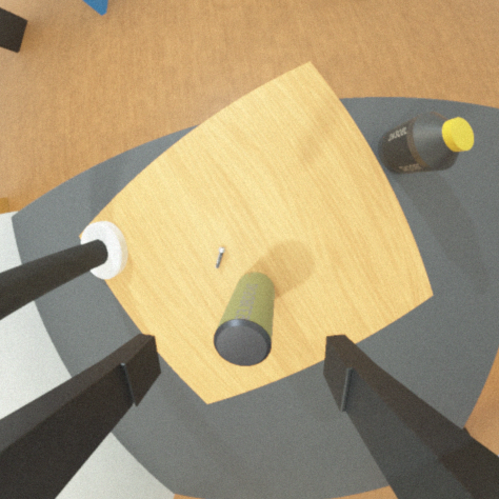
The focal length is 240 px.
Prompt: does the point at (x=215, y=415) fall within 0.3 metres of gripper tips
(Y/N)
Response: N.

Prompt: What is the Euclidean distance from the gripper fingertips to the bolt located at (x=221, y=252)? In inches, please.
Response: Distance is 8.9 inches.

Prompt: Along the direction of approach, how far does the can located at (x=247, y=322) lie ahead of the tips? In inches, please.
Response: About 4.0 inches, forward only.

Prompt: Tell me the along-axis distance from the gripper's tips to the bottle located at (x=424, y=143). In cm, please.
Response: 8.8 centimetres in the pointing direction.

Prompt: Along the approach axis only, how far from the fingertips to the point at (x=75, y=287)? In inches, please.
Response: Still 10.4 inches.

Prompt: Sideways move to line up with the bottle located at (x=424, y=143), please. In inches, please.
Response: Maybe 6.4 inches right.

